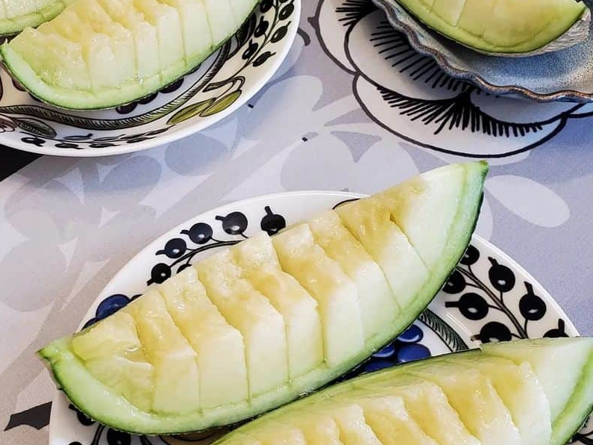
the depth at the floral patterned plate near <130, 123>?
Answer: around 22.3in
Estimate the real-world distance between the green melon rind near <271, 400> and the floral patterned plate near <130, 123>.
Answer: around 7.4in
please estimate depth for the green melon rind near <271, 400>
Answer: around 17.3in
